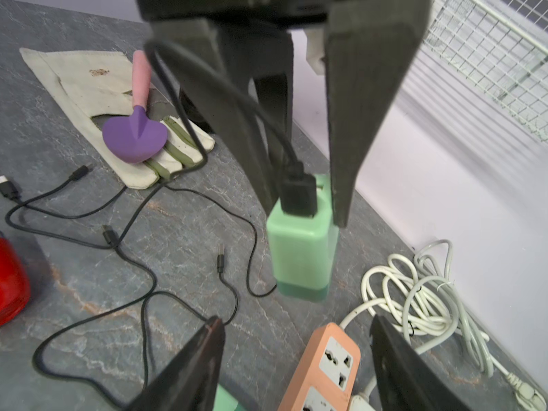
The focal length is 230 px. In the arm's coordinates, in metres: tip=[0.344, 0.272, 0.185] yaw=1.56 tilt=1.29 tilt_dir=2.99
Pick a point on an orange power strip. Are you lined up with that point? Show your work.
Orange power strip: at (319, 390)
Going straight down, the gripper lands at: (210, 392)
Gap right in the picture ≈ 0.094 m
Gap up in the picture ≈ 0.005 m
Picture right, in the arm's axes = (cos(yaw), sin(yaw)) = (cos(1.56), sin(1.56)) = (0.011, 1.000)
Picture up, in the arm's axes = (-sin(yaw), cos(yaw)) = (-1.000, 0.011)
Move = gap right × picture right + gap up × picture up = 0.094 × (0.011, 1.000) + 0.005 × (-1.000, 0.011) = (-0.004, 0.094) m
New position = tip + move = (0.344, 0.272) + (-0.004, 0.094) = (0.340, 0.366) m
Distance to move = √((-0.004)² + 0.094²) = 0.094 m
Lined up (within 0.02 m)? 0.094 ≥ 0.02, so no
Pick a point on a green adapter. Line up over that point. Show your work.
Green adapter: at (303, 238)
Going straight down, the gripper lands at: (210, 392)
Gap right in the picture ≈ -0.012 m, after correcting for the viewing angle (in raw pixels, the point is right of the landing spot)
Gap up in the picture ≈ 0.020 m
Picture right, in the arm's axes = (cos(yaw), sin(yaw)) = (cos(1.56), sin(1.56)) = (0.011, 1.000)
Picture up, in the arm's axes = (-sin(yaw), cos(yaw)) = (-1.000, 0.011)
Move = gap right × picture right + gap up × picture up = -0.012 × (0.011, 1.000) + 0.020 × (-1.000, 0.011) = (-0.020, -0.012) m
New position = tip + move = (0.344, 0.272) + (-0.020, -0.012) = (0.324, 0.260) m
Distance to move = √((-0.020)² + (-0.012)²) = 0.023 m
Lined up before the move (within 0.02 m)? 0.023 ≥ 0.02, so no
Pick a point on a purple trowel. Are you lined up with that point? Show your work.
Purple trowel: at (134, 136)
Going straight down, the gripper lands at: (210, 392)
Gap right in the picture ≈ -0.170 m
Gap up in the picture ≈ 0.235 m
Picture right, in the arm's axes = (cos(yaw), sin(yaw)) = (cos(1.56), sin(1.56)) = (0.011, 1.000)
Picture up, in the arm's axes = (-sin(yaw), cos(yaw)) = (-1.000, 0.011)
Move = gap right × picture right + gap up × picture up = -0.170 × (0.011, 1.000) + 0.235 × (-1.000, 0.011) = (-0.237, -0.167) m
New position = tip + move = (0.344, 0.272) + (-0.237, -0.167) = (0.107, 0.105) m
Distance to move = √((-0.237)² + (-0.167)²) = 0.290 m
Lined up (within 0.02 m)? 0.290 ≥ 0.02, so no
